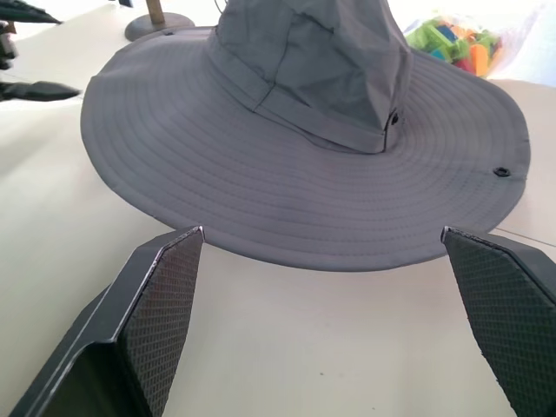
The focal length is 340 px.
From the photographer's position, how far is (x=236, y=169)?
0.187 meters

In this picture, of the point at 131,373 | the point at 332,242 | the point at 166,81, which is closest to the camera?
the point at 131,373

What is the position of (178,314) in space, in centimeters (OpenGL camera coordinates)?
(-2.2, -2.5, -7.9)

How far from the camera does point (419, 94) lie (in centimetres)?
27.0

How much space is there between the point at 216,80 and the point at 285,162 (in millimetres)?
80

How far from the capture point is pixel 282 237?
0.162 m

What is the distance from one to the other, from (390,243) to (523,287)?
0.099 metres

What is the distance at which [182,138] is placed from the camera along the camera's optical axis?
194 mm

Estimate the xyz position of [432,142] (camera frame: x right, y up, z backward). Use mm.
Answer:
(111, 46, -238)

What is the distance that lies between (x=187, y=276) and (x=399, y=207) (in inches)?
5.59

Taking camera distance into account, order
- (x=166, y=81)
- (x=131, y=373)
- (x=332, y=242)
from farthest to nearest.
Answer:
(x=166, y=81)
(x=332, y=242)
(x=131, y=373)

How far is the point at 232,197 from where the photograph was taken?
6.84 inches

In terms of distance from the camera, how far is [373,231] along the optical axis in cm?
17.4

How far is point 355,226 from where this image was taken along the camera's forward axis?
17.6cm

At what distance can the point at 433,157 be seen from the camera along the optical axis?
227 millimetres

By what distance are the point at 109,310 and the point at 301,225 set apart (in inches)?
4.62

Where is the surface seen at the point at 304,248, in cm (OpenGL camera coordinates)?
(1.4, -1.8, -15.8)

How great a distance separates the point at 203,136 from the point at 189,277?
0.127 m

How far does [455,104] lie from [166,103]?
21.1 cm

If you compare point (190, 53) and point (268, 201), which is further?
point (190, 53)

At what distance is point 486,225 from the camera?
15.8cm

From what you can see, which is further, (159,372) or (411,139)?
(411,139)

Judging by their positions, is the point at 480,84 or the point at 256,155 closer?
the point at 256,155
